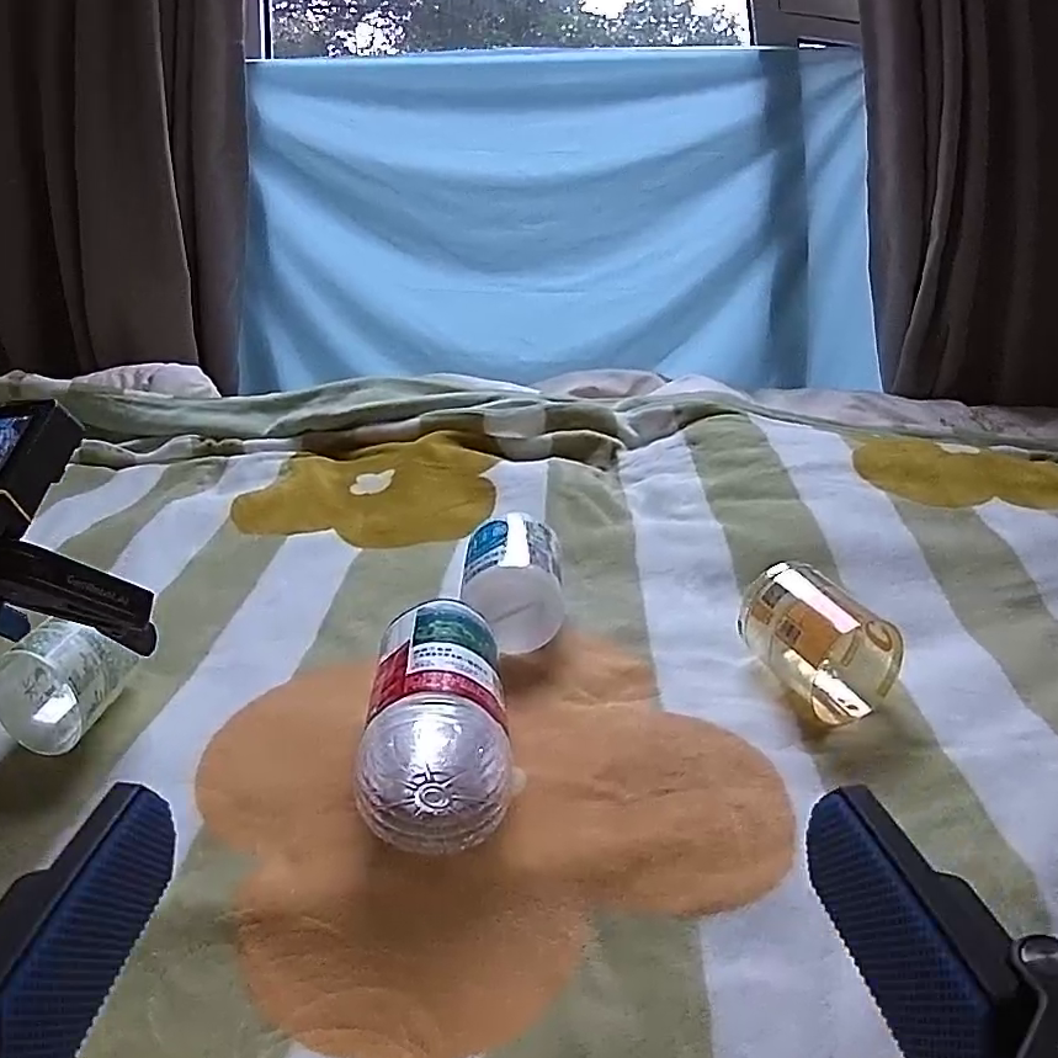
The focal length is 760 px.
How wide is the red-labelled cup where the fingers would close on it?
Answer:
2.3 inches.
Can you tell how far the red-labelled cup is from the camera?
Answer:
11.4 inches.
